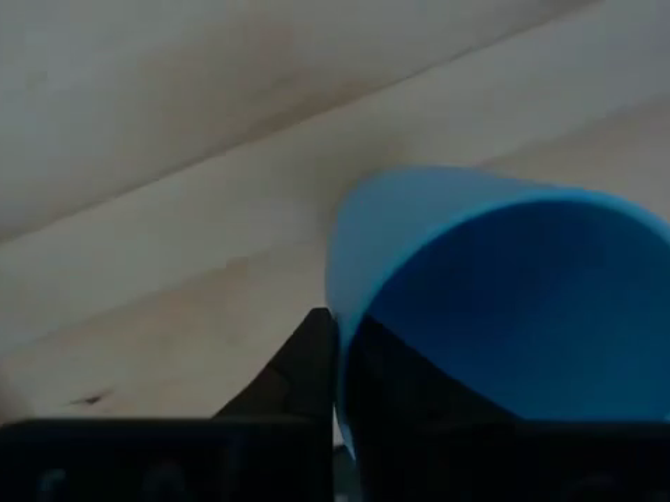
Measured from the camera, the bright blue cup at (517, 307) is 15.0 cm away.
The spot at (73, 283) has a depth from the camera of 19.5 cm.
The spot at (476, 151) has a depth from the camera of 20.3 cm.
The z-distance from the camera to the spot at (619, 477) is 3.8 cm.
